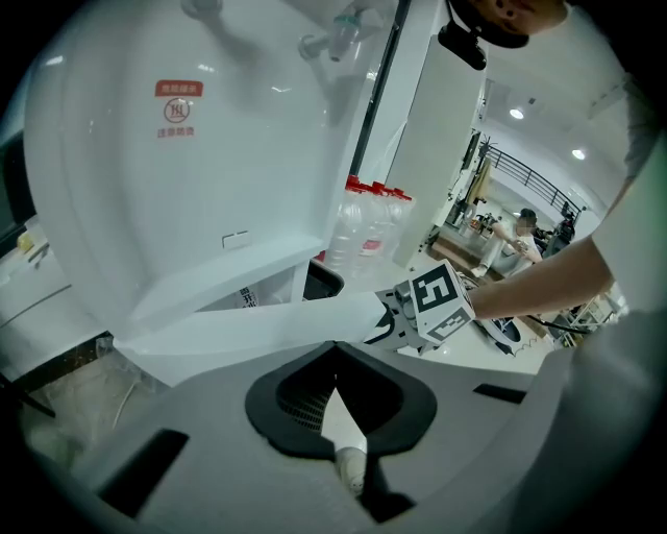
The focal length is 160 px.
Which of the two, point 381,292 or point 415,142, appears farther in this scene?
point 415,142

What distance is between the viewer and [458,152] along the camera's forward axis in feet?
2.271

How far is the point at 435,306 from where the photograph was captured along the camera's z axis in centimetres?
16.2

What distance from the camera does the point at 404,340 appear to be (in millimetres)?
194

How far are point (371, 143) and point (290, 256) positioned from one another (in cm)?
124.7

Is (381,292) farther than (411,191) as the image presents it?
No

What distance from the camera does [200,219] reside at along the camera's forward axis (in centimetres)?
11.7

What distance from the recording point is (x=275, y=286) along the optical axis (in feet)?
1.187

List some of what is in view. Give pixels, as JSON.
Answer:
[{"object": "door", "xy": [261, 333]}]

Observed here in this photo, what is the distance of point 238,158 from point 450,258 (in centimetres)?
190.7

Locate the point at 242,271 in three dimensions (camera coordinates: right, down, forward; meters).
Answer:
(-0.093, 0.010, 0.153)

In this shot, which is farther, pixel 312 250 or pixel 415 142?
pixel 415 142

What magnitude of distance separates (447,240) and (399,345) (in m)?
1.985

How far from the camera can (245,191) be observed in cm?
13.8

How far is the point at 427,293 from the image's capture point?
0.582ft

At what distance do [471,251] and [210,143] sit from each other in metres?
2.290

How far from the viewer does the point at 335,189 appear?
0.676ft

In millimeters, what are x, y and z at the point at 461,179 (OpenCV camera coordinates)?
(1372, -875, 1279)
